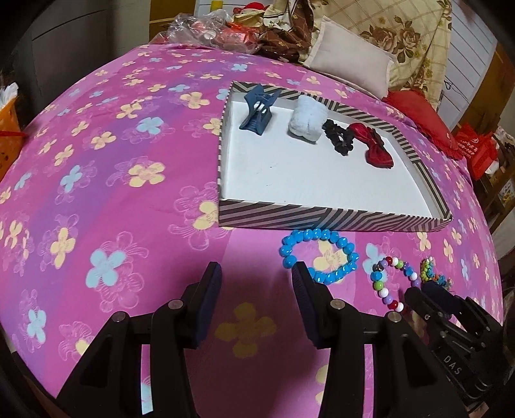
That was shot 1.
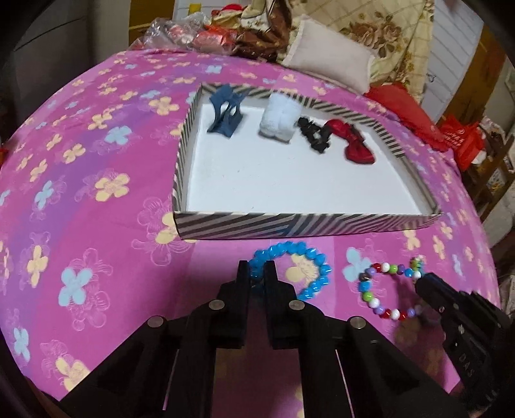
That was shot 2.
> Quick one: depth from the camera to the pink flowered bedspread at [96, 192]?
0.144 m
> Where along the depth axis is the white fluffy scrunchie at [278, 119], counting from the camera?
0.207 m
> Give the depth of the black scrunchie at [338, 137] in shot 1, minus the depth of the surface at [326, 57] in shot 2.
-0.346 m
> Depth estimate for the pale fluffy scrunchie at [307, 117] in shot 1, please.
0.218 m
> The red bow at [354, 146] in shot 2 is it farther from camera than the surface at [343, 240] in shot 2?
yes
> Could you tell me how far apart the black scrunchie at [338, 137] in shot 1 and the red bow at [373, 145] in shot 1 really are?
0.069 m
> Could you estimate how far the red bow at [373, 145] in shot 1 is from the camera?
0.260 m
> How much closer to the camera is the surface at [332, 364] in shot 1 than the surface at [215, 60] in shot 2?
0.390 m
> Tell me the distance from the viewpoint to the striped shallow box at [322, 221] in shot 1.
0.153 m
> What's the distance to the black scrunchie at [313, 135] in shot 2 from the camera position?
0.248 m
